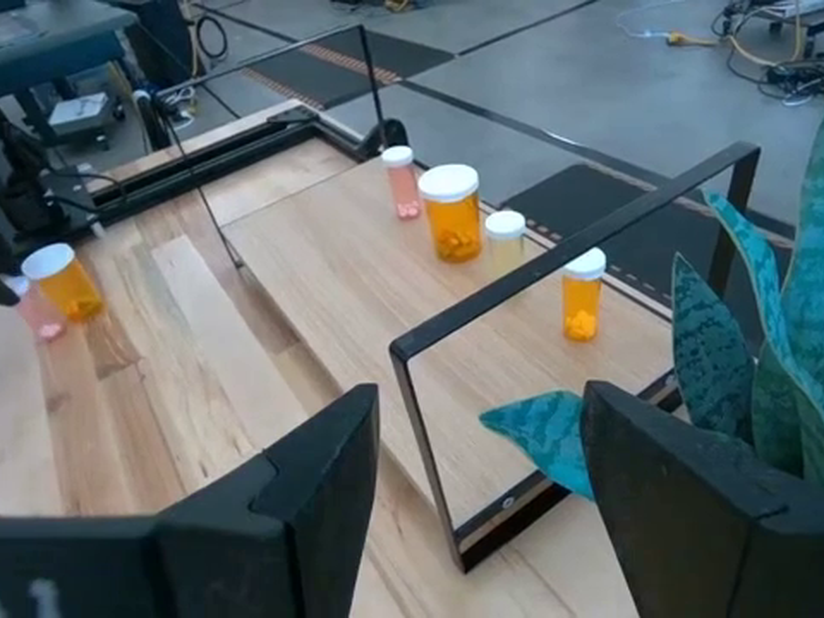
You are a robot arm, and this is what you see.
fingertip-to-small orange bottle at (x=579, y=292) lateral offset = Right by 3 inches.
end effector tip to the small pinkish bottle at (x=395, y=155) distance = 16 inches.
forward end effector travel left to the small orange bottle at (x=579, y=292) = 9 inches.
